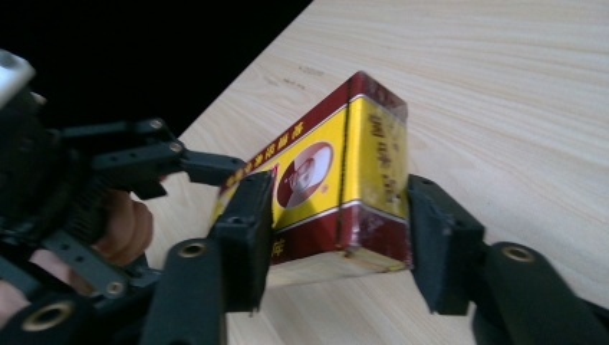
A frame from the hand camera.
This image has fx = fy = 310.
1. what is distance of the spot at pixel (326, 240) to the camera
Roughly 9.3 centimetres from the viewpoint.
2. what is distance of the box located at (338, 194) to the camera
Roughly 9.1 centimetres from the viewpoint.
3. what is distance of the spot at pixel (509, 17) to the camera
Roughly 26.3 centimetres from the viewpoint.
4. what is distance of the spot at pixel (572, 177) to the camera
Roughly 17.6 centimetres from the viewpoint.
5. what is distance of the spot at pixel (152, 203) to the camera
Roughly 41.1 centimetres from the viewpoint.
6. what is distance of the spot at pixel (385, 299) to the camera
Roughly 19.2 centimetres from the viewpoint.
